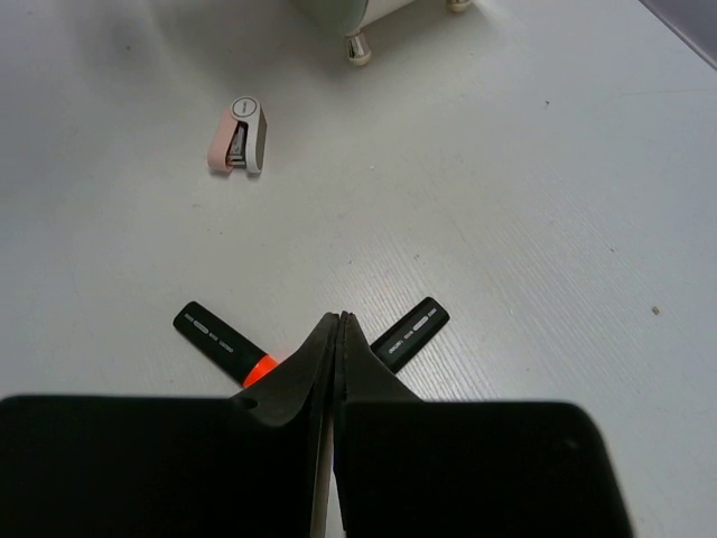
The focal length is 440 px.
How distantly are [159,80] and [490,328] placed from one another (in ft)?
1.239

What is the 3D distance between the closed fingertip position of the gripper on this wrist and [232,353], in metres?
0.183

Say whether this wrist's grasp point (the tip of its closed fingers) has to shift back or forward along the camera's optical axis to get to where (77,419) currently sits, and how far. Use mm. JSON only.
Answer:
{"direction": "back", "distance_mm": 116}

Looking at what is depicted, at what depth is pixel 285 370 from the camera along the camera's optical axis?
0.095 m

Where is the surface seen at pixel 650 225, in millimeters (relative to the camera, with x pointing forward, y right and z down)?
(360, 241, -41)

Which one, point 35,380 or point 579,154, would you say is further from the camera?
point 579,154

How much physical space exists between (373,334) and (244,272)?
4.41 inches

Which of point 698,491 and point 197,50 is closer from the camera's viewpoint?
point 698,491

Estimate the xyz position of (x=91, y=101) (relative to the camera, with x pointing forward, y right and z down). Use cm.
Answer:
(40.7, -25.1, -16.4)

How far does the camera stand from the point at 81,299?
0.337m

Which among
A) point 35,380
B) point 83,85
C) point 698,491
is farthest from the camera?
point 83,85

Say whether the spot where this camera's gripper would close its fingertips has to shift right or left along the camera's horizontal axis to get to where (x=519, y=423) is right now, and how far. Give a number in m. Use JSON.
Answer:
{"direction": "right", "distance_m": 0.019}

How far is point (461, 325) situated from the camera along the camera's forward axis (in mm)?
330

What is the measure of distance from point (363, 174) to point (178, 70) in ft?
0.704

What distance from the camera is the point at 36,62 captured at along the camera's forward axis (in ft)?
1.392

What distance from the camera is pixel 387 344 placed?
312 mm

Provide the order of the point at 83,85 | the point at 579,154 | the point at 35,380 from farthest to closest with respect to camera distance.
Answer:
1. the point at 83,85
2. the point at 579,154
3. the point at 35,380

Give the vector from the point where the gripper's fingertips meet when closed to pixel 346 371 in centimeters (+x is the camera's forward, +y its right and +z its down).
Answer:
(-5.4, 0.4, 0.4)

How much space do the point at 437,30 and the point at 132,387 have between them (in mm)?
425

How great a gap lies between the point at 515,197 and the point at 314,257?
0.579 ft

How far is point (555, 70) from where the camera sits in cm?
42.0

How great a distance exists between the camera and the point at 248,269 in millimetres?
346

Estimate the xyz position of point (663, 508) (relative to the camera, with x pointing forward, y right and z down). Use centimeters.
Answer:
(28.6, 20.1, 15.3)

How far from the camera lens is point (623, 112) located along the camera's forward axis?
40.2cm

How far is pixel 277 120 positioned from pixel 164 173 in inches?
4.33

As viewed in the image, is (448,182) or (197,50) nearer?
(448,182)

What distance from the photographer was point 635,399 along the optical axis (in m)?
0.310
